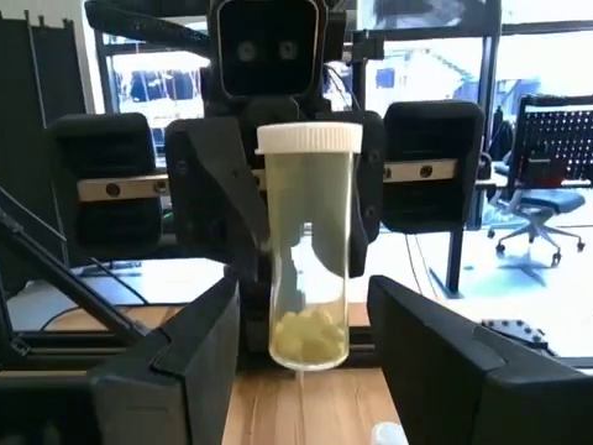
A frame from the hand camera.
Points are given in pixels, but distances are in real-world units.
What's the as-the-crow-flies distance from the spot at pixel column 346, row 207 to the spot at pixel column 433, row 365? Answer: 44 mm
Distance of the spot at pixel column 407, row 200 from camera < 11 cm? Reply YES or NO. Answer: NO
